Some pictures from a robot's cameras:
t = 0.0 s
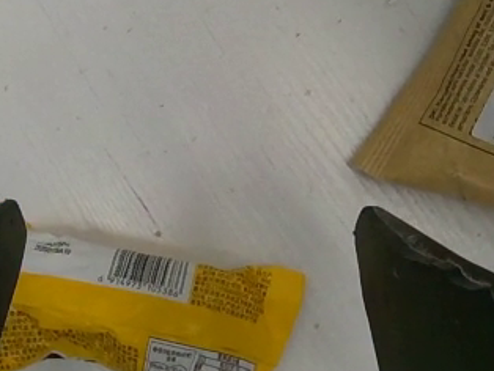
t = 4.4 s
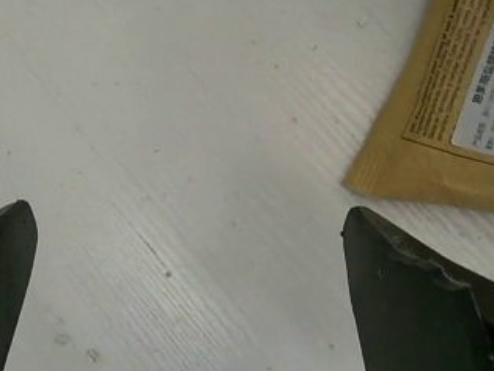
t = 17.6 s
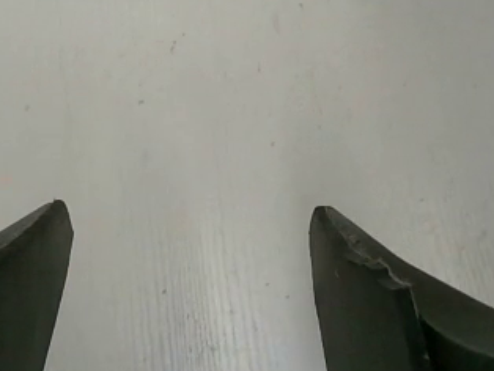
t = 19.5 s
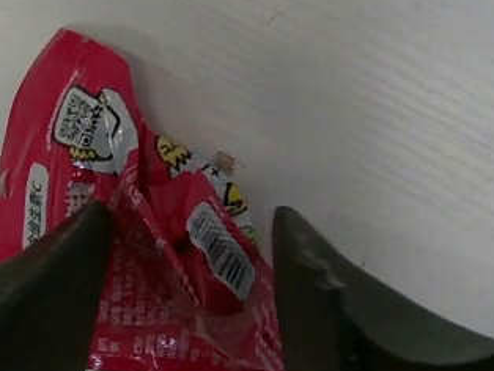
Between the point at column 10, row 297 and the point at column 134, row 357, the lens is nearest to the point at column 10, row 297.
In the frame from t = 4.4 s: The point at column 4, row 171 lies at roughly 0.271 metres from the camera.
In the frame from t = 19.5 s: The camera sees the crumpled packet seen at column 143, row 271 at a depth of 0.145 metres.
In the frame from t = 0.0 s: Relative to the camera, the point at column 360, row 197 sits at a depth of 0.247 metres.
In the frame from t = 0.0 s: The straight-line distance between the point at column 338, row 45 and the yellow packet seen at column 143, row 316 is 0.130 metres.
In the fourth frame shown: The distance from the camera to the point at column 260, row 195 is 0.161 metres.
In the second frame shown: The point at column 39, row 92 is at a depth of 0.269 metres.
